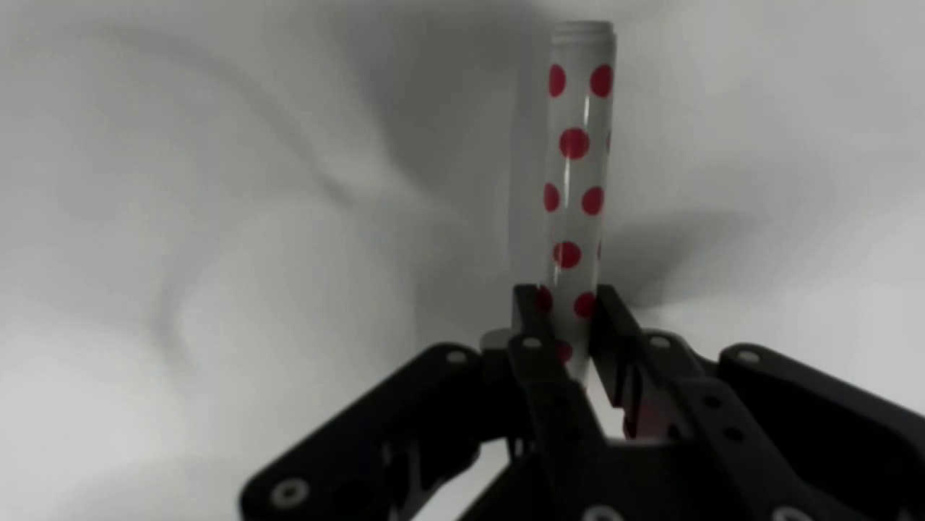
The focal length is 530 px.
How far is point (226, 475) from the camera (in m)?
0.213
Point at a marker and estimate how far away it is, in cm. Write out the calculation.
Position in the image: (578, 167)
Endpoints: (543, 197), (604, 201)
Size in the image = sqrt((604 - 543)^2 + (201 - 197)^2) = 61 px
Actual size: about 1.6 cm
Depth = focal length * actual size / size in the image = 530 * 1.6 / 61 = 13.9 cm
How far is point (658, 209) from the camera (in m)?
0.169
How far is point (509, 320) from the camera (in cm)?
18.5
